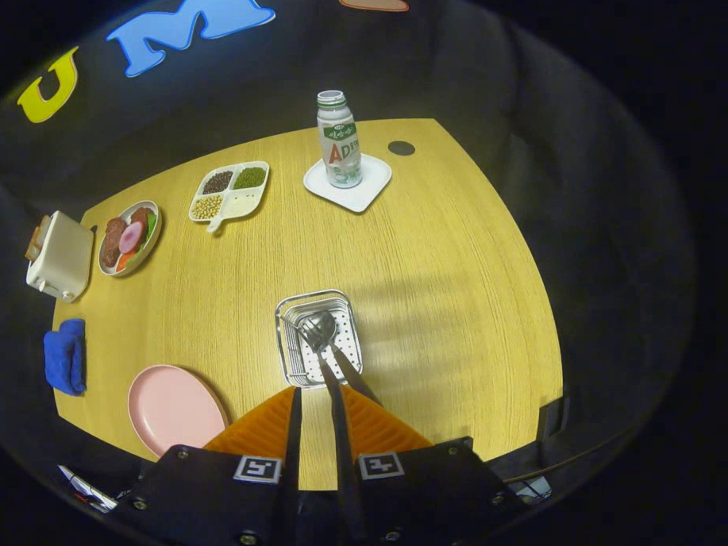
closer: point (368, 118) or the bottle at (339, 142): bottle at (339, 142)
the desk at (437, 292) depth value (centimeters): 34.0
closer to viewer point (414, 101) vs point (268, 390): point (268, 390)
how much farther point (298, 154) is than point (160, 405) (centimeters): 22.0
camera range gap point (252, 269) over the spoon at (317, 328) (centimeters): 5.9
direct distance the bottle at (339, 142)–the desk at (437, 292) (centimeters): 27.3
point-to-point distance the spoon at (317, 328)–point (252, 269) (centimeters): 15.1
